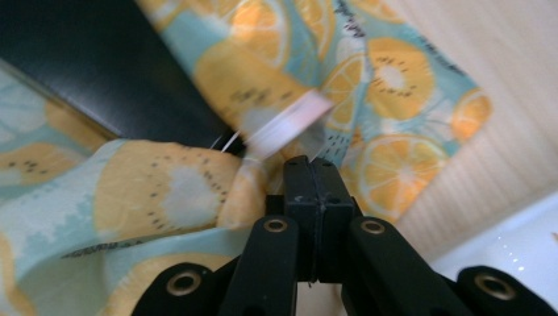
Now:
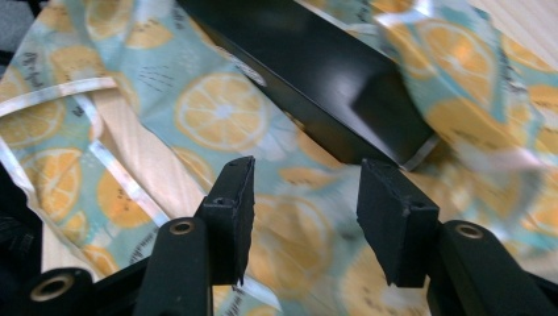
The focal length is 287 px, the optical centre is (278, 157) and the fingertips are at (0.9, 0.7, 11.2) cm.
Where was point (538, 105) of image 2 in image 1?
[378, 62]
